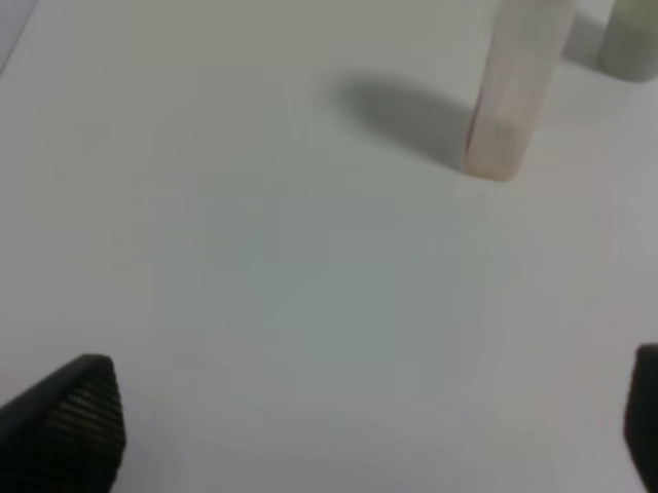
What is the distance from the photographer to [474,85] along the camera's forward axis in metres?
0.491

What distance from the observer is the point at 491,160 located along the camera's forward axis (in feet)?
1.324

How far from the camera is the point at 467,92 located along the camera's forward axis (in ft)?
1.594

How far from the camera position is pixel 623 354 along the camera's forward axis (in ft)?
1.128

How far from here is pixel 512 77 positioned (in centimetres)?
35.5

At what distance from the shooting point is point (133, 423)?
0.313m

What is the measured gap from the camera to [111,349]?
338mm

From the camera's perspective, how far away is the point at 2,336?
1.124ft
